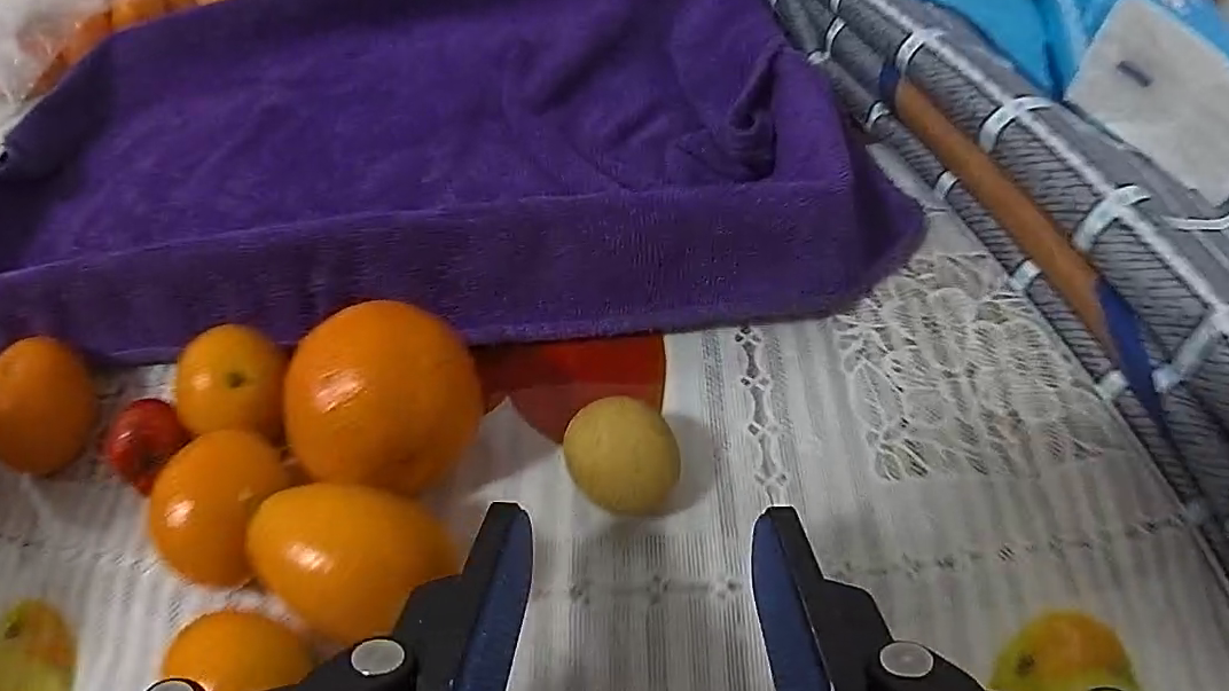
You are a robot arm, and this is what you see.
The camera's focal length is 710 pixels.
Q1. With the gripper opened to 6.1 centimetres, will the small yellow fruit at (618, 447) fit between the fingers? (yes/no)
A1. Yes.

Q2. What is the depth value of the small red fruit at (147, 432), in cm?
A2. 14.0 centimetres.

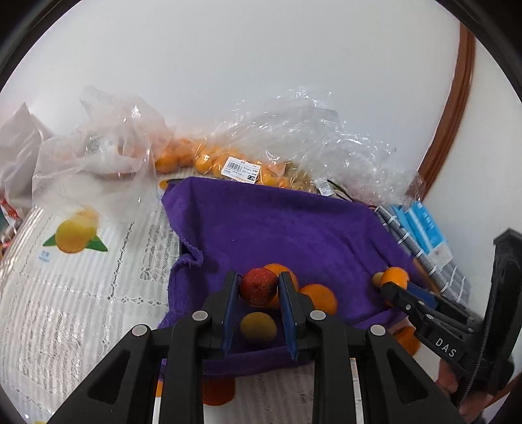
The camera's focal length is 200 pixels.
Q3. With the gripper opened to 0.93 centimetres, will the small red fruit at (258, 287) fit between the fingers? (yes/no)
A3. No.

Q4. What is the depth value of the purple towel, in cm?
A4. 24.2 centimetres.

